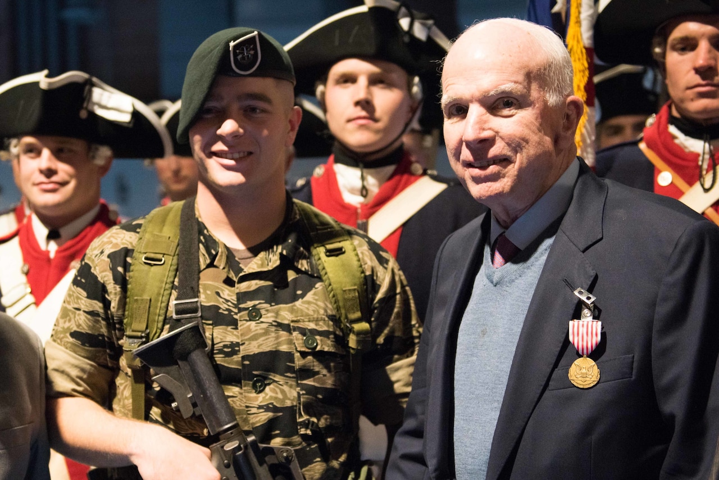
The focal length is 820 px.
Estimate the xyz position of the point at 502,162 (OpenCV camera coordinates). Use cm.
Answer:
(32, -17, 187)

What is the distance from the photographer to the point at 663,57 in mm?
3008

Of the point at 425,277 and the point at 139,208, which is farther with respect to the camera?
the point at 139,208

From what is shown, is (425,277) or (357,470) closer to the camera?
(357,470)

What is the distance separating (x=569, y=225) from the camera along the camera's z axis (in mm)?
1822

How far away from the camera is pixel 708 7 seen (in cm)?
279

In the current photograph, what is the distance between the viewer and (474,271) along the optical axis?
2.06 m

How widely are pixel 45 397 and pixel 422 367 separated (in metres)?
1.02

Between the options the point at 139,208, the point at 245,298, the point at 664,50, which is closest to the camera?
the point at 245,298

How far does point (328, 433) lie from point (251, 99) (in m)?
0.95

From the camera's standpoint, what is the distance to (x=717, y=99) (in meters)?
2.86

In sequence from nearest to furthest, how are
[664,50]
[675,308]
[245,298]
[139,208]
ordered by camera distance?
[675,308]
[245,298]
[664,50]
[139,208]

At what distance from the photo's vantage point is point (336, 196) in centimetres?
342

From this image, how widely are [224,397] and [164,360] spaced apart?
181 mm

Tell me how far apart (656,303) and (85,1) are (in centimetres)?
489

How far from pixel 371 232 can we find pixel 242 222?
981 millimetres

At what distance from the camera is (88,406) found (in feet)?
7.25

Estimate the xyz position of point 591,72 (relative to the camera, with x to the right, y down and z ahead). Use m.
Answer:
(0.79, -0.57, 2.80)

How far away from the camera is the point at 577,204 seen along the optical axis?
1.85m

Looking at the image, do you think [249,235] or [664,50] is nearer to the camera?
[249,235]

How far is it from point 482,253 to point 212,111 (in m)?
0.86

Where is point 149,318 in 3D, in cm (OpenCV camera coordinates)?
(-56, 21, 220)

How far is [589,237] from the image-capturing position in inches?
69.8
